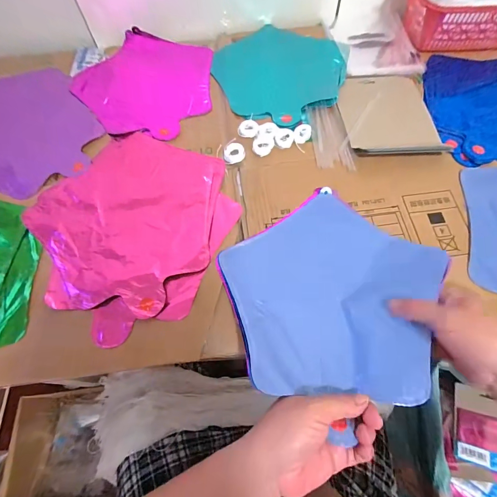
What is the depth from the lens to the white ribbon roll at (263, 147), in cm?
44.4
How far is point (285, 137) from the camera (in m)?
0.447
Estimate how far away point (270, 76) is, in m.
0.520
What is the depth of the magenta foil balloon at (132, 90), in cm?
53.0
